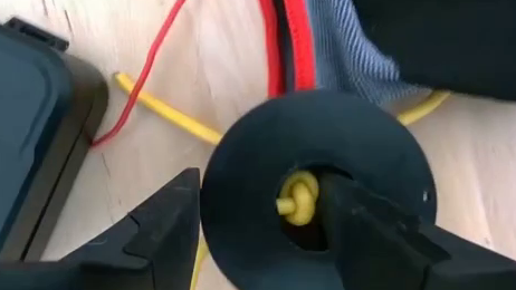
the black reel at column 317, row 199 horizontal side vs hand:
right
